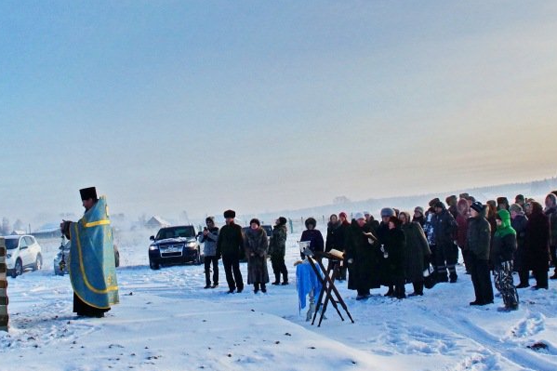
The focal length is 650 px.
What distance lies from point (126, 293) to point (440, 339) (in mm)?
7490

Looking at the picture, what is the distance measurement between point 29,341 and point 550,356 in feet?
19.8

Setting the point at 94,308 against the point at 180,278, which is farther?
the point at 180,278

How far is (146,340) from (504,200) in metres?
8.08

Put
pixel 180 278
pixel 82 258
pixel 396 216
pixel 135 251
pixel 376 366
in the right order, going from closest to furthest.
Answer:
pixel 376 366 → pixel 82 258 → pixel 396 216 → pixel 180 278 → pixel 135 251

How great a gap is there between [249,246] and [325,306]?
4.60 m

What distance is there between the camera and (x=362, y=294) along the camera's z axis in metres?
12.6

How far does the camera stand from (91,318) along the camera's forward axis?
914 cm

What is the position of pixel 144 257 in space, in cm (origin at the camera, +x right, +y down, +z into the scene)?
(-692, 368, 3352)

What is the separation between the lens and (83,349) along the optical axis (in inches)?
290

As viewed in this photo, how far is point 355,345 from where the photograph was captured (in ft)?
27.3

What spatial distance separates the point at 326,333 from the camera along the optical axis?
29.5 feet

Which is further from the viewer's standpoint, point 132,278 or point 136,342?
point 132,278

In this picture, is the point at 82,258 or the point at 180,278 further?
the point at 180,278

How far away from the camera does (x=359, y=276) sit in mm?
12553

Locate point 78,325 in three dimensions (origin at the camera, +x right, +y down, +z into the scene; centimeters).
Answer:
(-264, 185, 861)

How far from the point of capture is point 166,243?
23.5m

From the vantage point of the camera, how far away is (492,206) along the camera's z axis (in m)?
13.4

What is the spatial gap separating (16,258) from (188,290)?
10505 mm

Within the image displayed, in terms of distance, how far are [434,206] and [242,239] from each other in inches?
167

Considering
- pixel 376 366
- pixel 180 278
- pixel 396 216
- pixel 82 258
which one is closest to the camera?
pixel 376 366

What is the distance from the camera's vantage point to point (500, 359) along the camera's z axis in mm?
7686

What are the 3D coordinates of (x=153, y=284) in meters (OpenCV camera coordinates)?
(-3.15, 2.50, 16.45)
